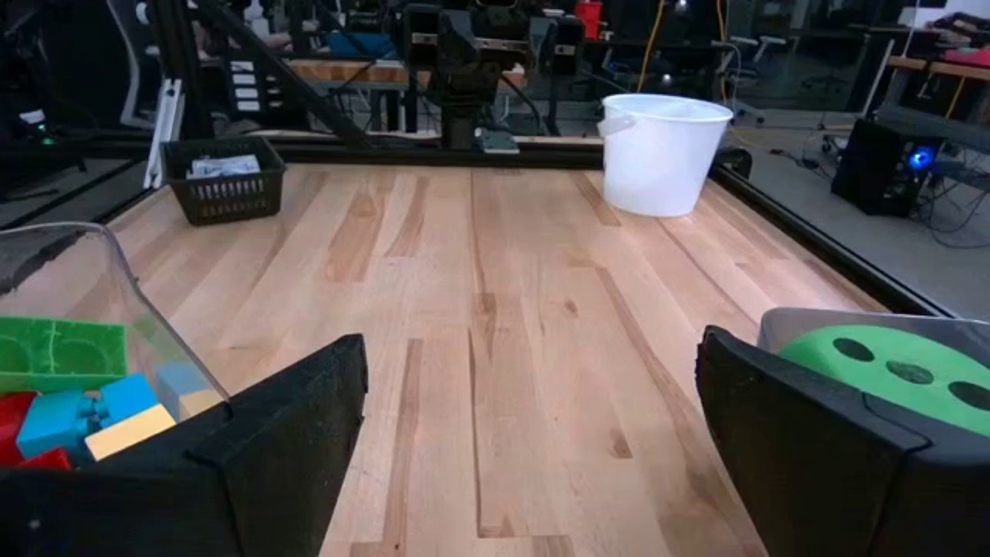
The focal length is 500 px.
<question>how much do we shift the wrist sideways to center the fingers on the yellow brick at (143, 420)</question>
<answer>Measured sideways from the fingers, the position of the yellow brick at (143, 420) is 179 mm to the left.</answer>
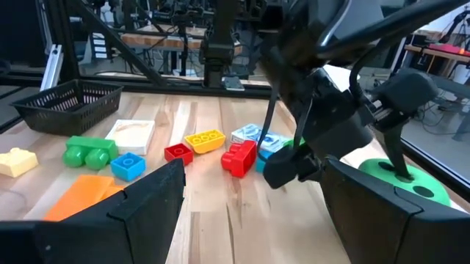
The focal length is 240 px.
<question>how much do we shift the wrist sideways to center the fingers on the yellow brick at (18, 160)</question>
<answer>Measured sideways from the fingers, the position of the yellow brick at (18, 160) is 293 mm to the left.</answer>
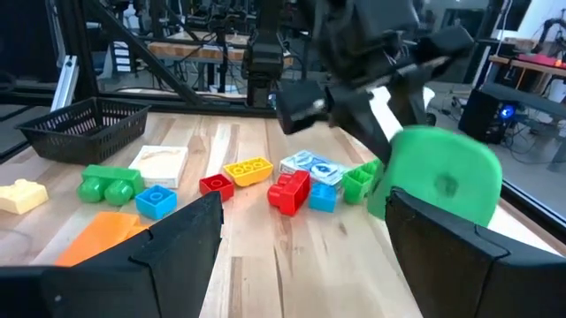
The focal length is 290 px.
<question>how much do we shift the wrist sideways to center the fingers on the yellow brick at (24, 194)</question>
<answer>Measured sideways from the fingers, the position of the yellow brick at (24, 194) is 292 mm to the left.</answer>
